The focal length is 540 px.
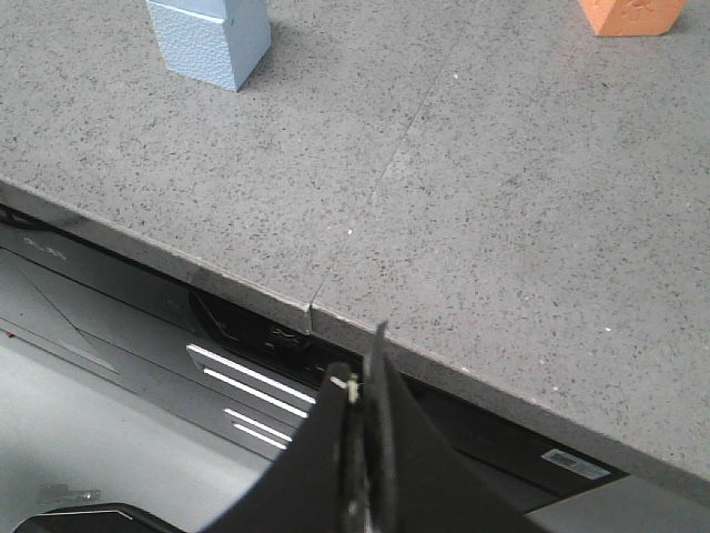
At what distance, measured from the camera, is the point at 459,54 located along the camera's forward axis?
1.465ft

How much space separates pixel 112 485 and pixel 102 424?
125mm

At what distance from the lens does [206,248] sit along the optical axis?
0.341 meters

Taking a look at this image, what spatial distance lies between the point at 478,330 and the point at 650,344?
0.099m

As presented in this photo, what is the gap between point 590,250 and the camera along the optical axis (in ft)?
1.157

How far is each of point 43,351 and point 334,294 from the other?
112.0 centimetres

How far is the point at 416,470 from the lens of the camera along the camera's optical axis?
7.4 cm

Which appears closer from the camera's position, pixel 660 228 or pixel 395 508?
pixel 395 508

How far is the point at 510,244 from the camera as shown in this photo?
1.154ft

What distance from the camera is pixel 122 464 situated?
109.5 centimetres

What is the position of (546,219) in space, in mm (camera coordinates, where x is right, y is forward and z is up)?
(129, 364, 23)

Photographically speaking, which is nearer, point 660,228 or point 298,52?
point 660,228

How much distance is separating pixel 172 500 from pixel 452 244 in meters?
0.957

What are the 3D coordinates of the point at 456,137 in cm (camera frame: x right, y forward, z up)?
(7.7, 39.9, 8.5)

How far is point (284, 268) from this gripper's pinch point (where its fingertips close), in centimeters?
22.5

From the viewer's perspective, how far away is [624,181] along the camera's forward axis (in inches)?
15.12

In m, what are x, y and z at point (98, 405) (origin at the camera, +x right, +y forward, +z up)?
(-0.529, 1.152, -0.318)

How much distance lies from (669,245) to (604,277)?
2.16 inches

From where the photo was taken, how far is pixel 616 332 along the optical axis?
32.3cm

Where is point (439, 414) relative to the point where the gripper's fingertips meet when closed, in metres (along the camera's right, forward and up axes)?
(0.065, 0.303, -0.091)

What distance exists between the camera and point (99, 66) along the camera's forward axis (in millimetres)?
422

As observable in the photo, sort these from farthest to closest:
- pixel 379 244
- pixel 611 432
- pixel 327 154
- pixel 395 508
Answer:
pixel 327 154
pixel 379 244
pixel 611 432
pixel 395 508

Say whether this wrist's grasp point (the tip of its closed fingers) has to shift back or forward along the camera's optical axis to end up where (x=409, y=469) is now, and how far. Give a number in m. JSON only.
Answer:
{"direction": "back", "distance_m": 0.042}

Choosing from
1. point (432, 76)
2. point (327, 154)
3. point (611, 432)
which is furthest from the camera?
point (432, 76)

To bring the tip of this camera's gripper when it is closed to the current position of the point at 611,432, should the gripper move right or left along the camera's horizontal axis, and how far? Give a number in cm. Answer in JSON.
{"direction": "right", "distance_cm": 13.5}

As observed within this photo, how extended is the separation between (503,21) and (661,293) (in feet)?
0.876
